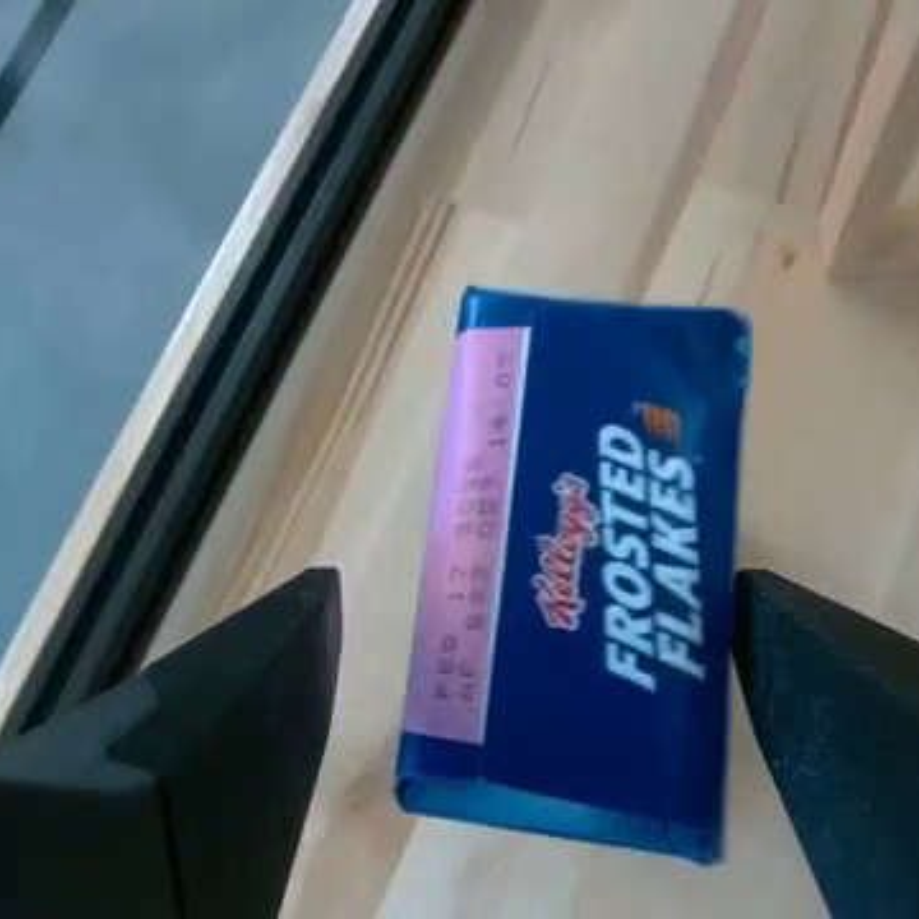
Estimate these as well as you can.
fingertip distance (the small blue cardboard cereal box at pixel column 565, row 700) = 0.013 metres
